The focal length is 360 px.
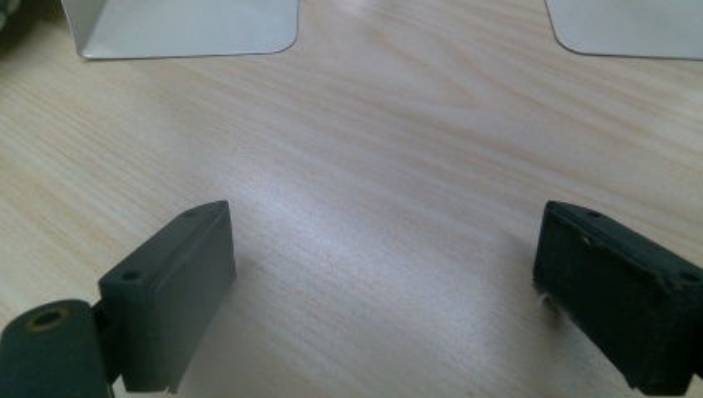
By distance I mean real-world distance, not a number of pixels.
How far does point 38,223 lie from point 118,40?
0.271ft

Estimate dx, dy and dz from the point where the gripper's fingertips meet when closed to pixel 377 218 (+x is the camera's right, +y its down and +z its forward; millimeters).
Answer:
(-1, -1, -3)

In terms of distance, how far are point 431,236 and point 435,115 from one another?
0.046m

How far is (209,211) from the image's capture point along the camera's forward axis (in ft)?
0.259

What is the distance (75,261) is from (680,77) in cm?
21.7

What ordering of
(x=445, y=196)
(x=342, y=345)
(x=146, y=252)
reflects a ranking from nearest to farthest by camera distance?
(x=146, y=252)
(x=342, y=345)
(x=445, y=196)

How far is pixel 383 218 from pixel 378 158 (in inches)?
0.85

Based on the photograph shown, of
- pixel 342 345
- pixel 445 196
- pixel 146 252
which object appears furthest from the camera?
pixel 445 196

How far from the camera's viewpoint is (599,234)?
7.1 cm

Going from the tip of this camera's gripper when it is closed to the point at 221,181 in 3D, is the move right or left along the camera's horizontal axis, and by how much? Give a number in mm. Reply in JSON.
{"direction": "left", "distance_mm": 51}

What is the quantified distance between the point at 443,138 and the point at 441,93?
0.068 ft

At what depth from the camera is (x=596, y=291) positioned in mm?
71

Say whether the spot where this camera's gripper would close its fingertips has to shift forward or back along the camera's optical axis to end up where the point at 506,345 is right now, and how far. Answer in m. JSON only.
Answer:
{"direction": "back", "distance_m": 0.020}

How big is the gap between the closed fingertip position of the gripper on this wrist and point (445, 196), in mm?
22

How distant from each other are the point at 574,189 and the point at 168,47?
160 mm

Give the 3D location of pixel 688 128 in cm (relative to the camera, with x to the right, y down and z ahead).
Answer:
(11.7, -2.4, 12.4)

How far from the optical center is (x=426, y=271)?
0.102 meters

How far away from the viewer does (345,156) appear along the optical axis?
12.0cm

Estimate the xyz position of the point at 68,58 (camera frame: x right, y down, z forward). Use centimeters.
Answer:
(-11.3, -5.6, 14.3)

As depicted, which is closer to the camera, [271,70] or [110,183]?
[110,183]

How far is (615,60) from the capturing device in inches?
5.52

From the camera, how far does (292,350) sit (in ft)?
0.302

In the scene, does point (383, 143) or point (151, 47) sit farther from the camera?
point (151, 47)

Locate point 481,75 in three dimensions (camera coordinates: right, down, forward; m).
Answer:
(0.050, -0.047, 0.137)

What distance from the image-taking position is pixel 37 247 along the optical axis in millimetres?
106

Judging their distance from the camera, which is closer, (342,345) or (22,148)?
(342,345)

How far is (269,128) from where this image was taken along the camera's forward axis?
0.413 ft
